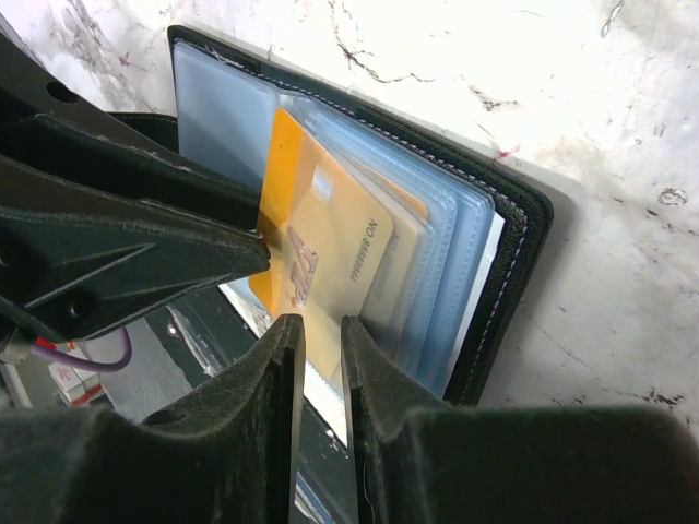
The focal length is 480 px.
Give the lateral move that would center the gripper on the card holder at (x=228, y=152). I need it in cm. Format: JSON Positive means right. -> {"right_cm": -3.5}
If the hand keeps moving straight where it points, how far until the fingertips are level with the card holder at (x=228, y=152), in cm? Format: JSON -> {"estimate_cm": 5.9}
